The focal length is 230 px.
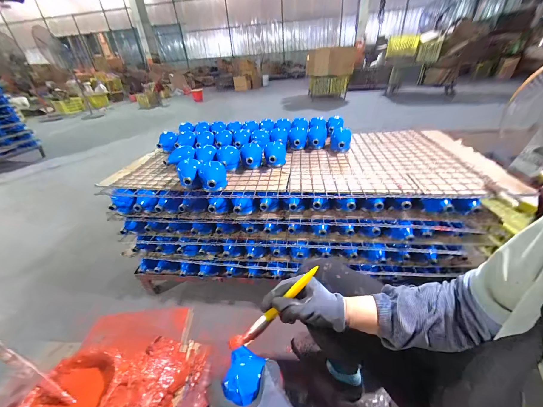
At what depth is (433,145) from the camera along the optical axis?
956 millimetres

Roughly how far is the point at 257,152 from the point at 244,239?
359 mm

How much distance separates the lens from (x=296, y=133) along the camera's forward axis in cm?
110.3

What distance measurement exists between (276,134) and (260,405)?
101.7 cm

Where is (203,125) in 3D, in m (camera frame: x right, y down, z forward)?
(-0.384, -0.443, 1.298)

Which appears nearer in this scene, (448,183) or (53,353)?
(448,183)

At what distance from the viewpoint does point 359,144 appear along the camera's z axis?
108.5 centimetres

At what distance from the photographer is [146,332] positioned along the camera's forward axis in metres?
0.62

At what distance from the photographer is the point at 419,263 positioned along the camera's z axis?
0.83 m

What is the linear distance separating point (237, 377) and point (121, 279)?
46.44 inches

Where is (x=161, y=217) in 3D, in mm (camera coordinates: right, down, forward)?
(-409, 53, 850)

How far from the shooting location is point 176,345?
53.9cm

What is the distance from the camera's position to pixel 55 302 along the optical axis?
3.364ft

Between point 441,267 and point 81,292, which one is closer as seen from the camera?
point 441,267

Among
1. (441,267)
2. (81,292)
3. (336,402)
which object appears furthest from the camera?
(81,292)

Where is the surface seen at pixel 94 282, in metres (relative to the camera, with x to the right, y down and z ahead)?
(-0.879, 0.393, 1.135)

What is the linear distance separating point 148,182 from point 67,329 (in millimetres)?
753

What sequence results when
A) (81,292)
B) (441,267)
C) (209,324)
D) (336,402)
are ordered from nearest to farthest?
(336,402)
(441,267)
(209,324)
(81,292)

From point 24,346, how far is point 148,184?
81.4cm

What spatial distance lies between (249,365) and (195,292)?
925mm

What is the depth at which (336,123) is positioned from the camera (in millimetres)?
1189

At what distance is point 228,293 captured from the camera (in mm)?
1237

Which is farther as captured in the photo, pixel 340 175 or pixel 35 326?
pixel 35 326
